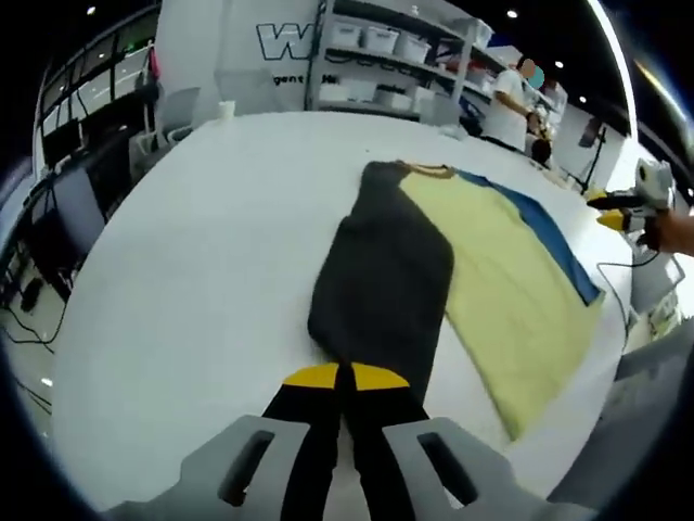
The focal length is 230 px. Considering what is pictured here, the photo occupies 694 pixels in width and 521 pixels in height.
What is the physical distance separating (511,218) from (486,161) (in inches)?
18.47

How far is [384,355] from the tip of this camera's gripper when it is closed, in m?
0.03

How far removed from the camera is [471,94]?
2389 mm

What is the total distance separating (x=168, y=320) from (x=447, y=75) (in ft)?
9.00

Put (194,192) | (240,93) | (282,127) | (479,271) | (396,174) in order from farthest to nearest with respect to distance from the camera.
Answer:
1. (240,93)
2. (282,127)
3. (396,174)
4. (194,192)
5. (479,271)

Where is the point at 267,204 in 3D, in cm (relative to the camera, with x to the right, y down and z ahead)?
(-10.3, -6.8, 26.3)

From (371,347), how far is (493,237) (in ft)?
0.80

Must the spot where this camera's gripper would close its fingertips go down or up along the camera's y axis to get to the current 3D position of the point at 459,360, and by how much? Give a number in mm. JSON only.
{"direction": "down", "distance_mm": 26}

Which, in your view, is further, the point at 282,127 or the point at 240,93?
the point at 240,93

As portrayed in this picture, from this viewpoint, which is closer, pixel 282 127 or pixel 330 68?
pixel 282 127

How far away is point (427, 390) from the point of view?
0.13 m

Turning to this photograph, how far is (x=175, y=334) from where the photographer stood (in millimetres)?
131

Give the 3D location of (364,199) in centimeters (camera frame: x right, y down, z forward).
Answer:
(1.7, -7.7, 28.4)

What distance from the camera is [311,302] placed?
0.17 m

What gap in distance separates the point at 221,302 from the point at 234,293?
13mm

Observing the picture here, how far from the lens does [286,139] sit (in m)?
0.47

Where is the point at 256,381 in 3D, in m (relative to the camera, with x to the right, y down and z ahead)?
(-0.061, 0.077, 0.124)

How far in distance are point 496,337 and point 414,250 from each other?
0.12 m

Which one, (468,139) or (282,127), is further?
(468,139)

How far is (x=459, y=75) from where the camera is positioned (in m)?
1.65

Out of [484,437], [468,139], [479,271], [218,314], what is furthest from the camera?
[468,139]

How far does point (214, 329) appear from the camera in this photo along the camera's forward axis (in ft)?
0.47

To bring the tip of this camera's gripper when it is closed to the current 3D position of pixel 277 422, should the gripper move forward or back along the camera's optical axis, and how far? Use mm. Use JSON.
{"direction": "back", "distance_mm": 67}

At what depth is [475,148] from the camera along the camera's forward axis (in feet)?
2.64

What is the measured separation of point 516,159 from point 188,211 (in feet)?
4.91

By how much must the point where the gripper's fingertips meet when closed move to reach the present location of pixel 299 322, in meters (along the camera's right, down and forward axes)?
(-0.035, -0.005, 0.036)

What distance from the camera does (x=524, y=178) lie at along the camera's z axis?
2.118ft
